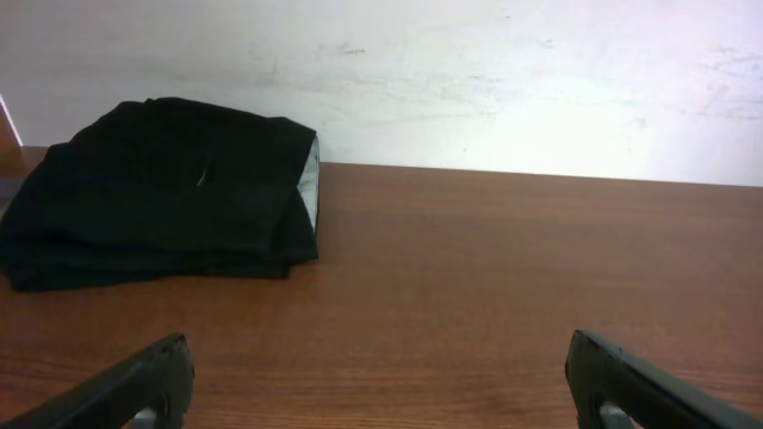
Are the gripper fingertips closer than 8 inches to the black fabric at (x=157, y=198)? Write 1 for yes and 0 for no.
0
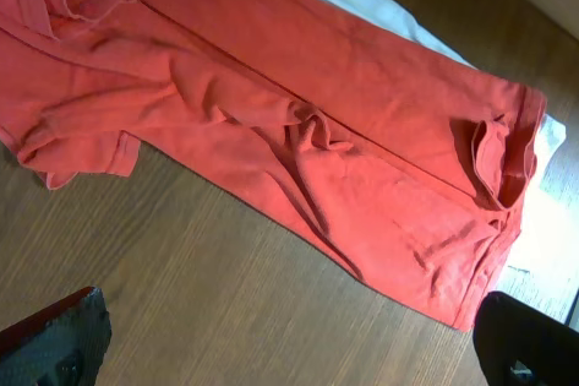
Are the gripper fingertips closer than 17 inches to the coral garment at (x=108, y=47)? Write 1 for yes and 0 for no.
1
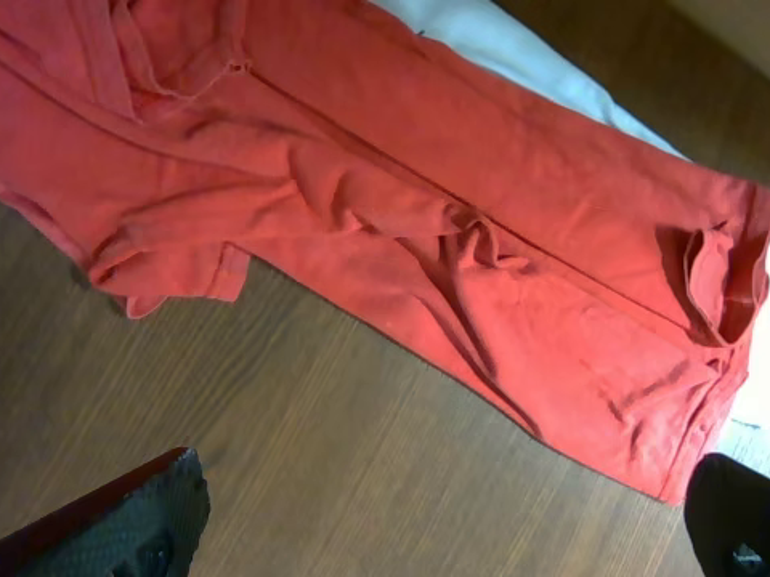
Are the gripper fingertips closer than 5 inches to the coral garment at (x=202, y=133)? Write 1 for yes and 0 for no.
0
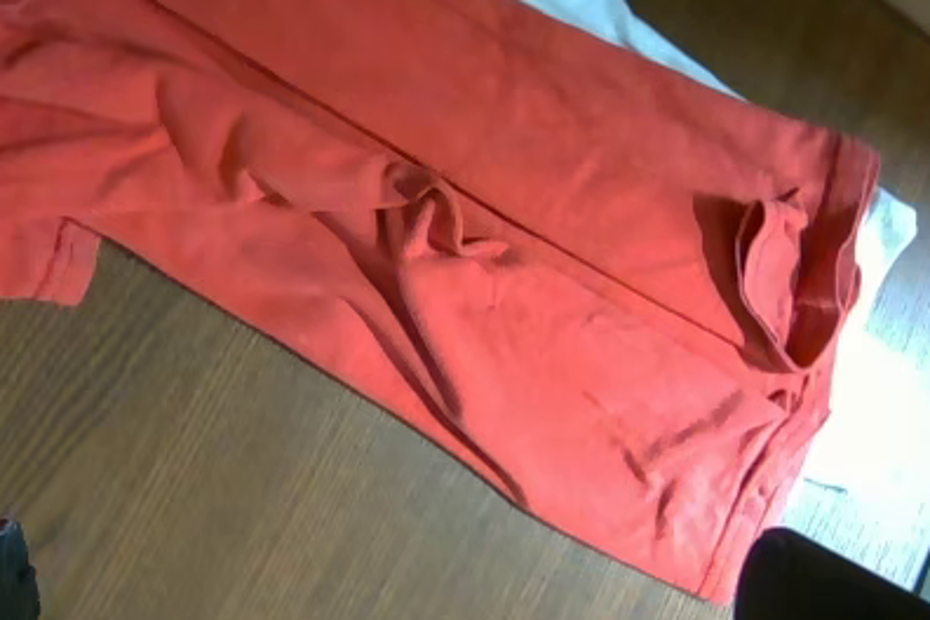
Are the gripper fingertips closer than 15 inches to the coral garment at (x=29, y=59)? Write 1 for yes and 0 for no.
1
